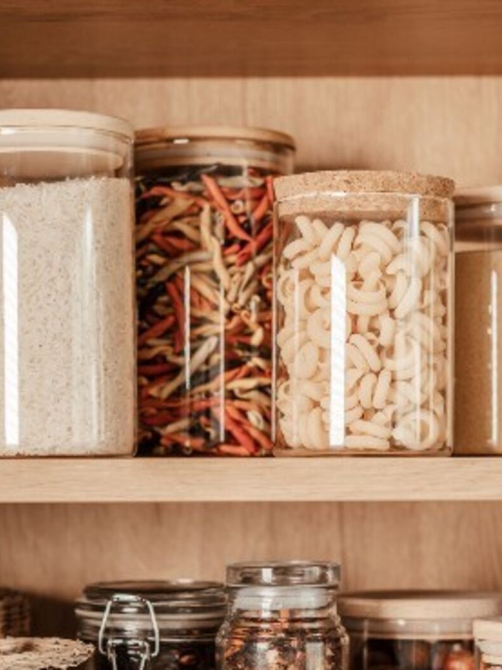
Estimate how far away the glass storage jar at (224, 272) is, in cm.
117.5
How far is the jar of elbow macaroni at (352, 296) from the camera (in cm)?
111.0
